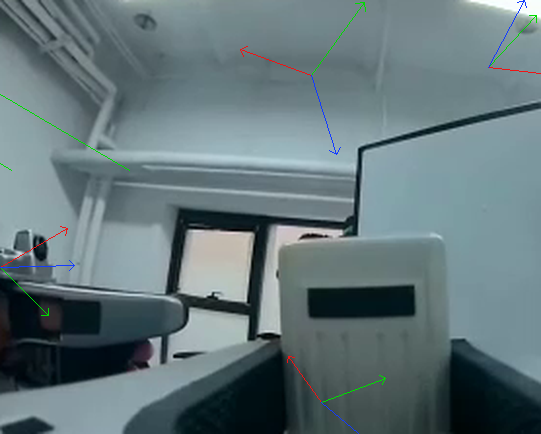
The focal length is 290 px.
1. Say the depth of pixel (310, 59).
Approx. 2.48 metres.
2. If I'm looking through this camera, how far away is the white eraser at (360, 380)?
Approx. 0.08 metres.
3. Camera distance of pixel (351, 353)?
Approx. 0.08 metres.
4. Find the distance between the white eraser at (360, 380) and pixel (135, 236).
Approx. 3.06 metres.
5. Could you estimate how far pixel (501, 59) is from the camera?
Approx. 1.82 metres.
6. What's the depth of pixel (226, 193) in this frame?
Approx. 2.73 metres.
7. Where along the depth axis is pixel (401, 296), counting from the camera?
Approx. 0.07 metres.
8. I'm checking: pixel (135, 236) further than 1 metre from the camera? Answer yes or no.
Yes.
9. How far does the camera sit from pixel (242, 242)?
Approx. 2.82 metres.
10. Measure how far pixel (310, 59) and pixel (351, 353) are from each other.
Approx. 2.84 metres.
